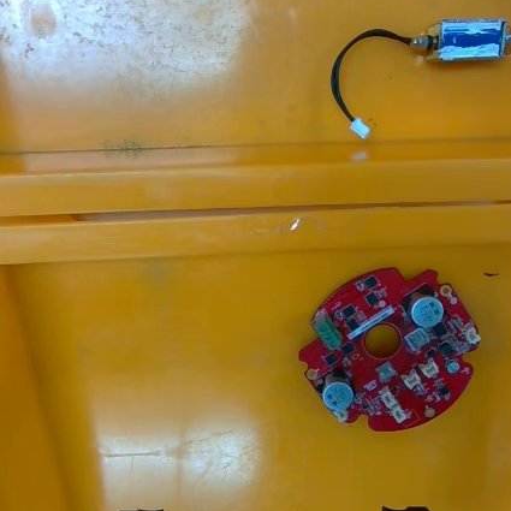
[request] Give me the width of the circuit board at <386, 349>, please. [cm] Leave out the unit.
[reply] 8.9
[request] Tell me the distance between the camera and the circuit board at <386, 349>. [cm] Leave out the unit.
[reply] 26.2
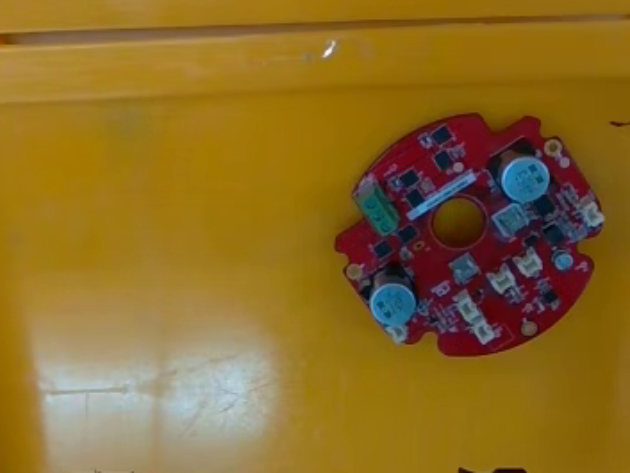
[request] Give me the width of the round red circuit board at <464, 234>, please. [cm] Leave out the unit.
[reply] 8.9
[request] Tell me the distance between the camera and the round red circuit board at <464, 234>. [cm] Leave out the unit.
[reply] 26.2
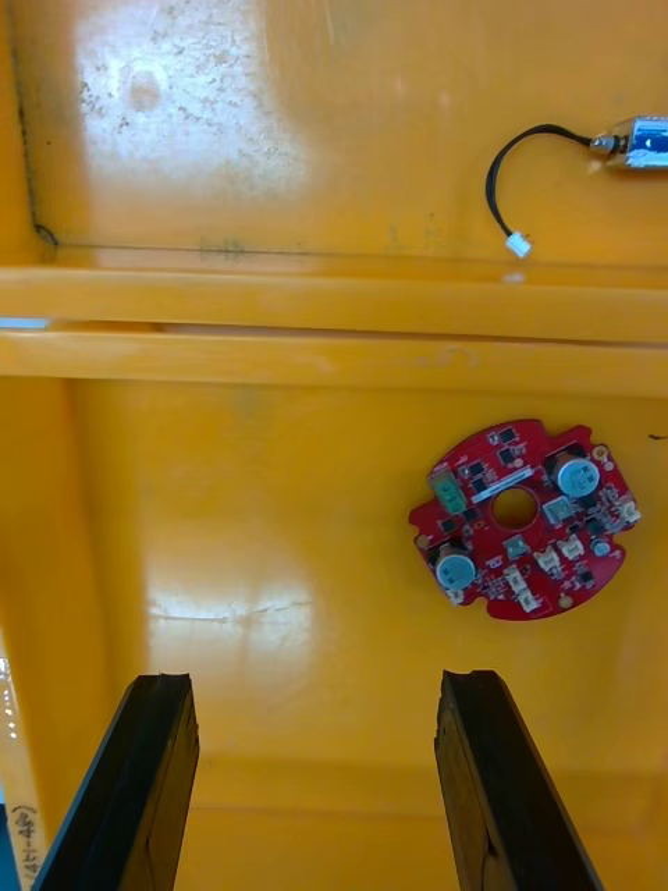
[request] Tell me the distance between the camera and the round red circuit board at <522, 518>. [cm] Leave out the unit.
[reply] 24.4
